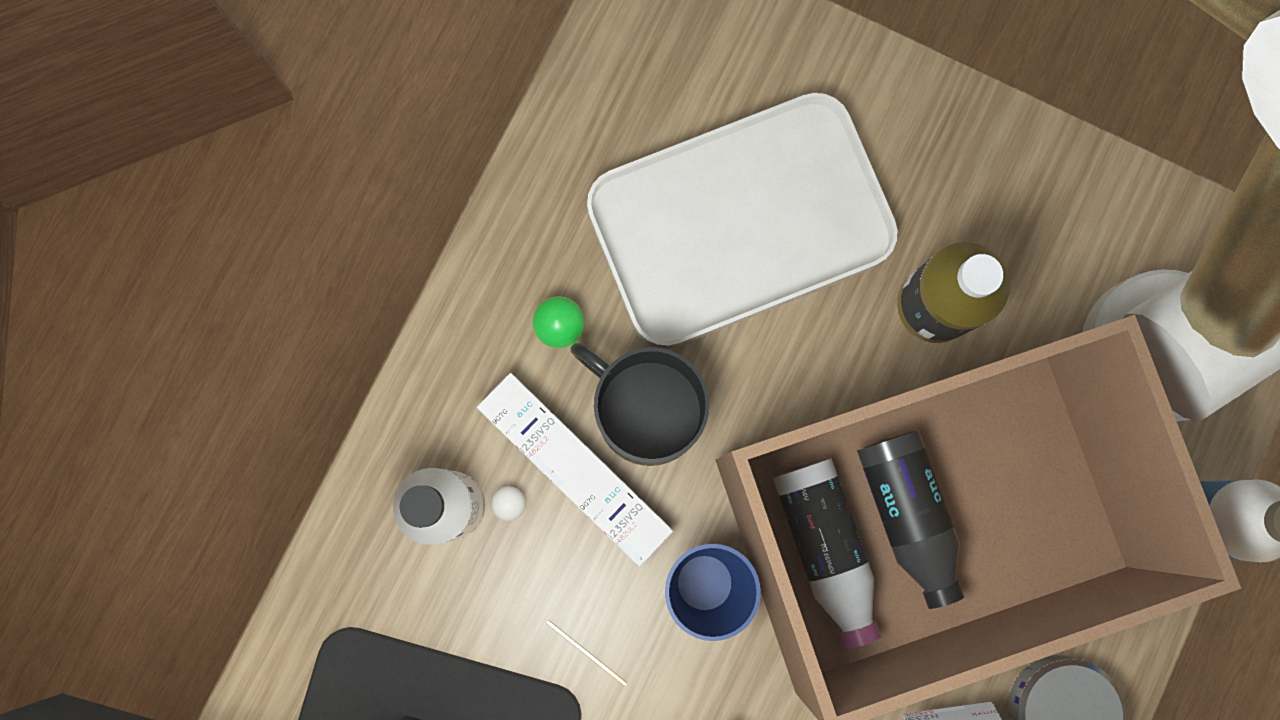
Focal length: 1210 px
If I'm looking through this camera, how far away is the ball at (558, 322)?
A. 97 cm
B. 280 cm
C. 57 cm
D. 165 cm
A
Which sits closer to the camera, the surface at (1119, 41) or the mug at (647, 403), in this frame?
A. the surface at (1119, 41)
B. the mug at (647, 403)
B
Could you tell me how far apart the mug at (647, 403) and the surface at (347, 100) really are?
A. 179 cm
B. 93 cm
B
